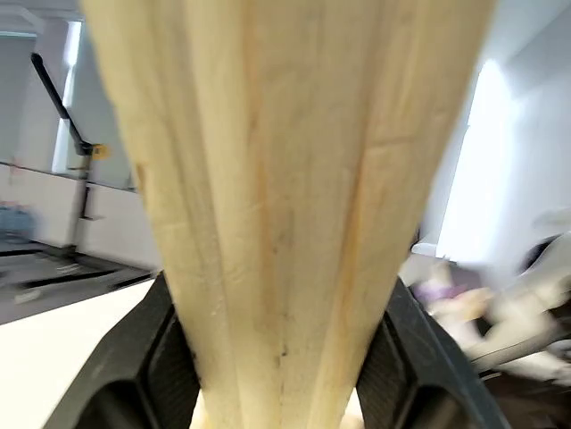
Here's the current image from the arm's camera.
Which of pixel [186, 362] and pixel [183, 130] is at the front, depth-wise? Pixel [183, 130].
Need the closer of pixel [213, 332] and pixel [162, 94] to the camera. Pixel [162, 94].
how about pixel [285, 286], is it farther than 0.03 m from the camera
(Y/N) Y.
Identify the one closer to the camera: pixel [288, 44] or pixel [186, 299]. Pixel [288, 44].
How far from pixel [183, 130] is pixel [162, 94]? ~0.005 m.
